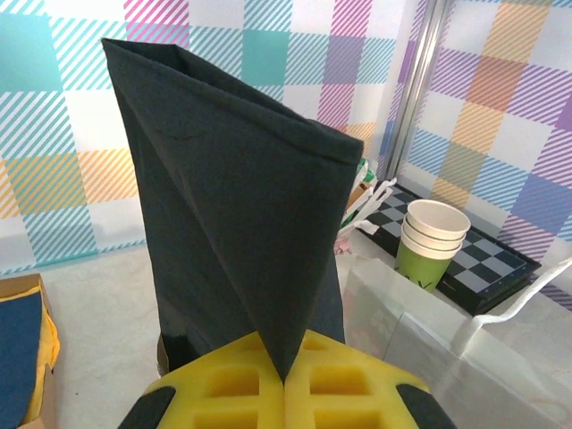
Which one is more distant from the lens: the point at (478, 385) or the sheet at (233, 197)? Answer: The point at (478, 385).
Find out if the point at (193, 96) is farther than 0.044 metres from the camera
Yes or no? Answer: Yes.
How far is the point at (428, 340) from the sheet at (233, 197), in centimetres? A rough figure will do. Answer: Approximately 15 centimetres.
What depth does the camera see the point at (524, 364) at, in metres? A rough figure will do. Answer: Approximately 0.15 metres.
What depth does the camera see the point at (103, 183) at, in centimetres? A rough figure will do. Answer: Approximately 55 centimetres.
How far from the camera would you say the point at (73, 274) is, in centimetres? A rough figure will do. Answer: Approximately 53 centimetres.
